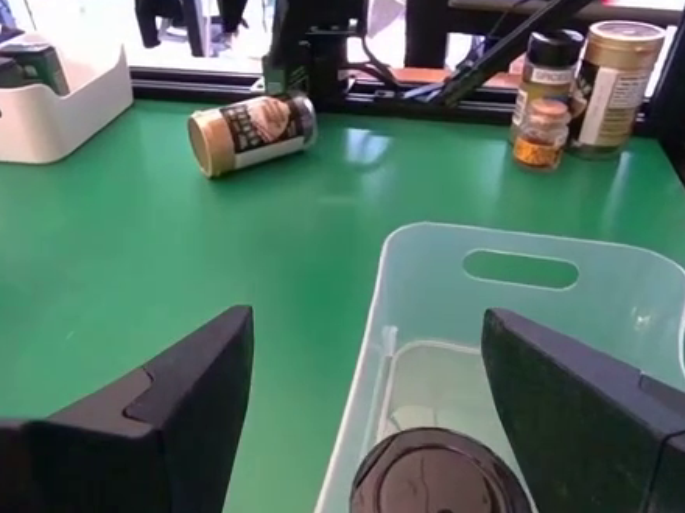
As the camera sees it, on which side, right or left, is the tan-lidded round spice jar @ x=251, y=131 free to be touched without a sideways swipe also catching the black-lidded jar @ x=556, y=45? left
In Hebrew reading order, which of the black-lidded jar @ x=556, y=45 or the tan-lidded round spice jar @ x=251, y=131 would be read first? the black-lidded jar
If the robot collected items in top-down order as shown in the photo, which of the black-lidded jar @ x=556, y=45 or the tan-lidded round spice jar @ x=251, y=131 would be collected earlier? the black-lidded jar
